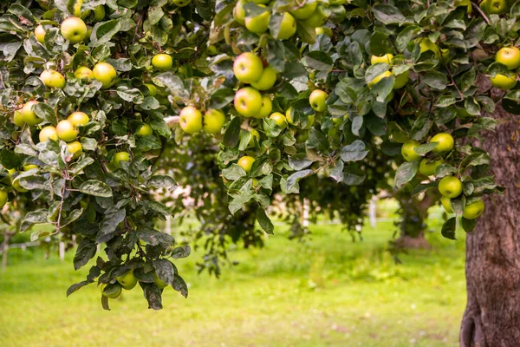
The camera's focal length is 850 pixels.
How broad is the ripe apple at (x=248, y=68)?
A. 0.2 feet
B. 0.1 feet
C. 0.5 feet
A. 0.2 feet
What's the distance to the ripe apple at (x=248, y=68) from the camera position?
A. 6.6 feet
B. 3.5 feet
A. 6.6 feet
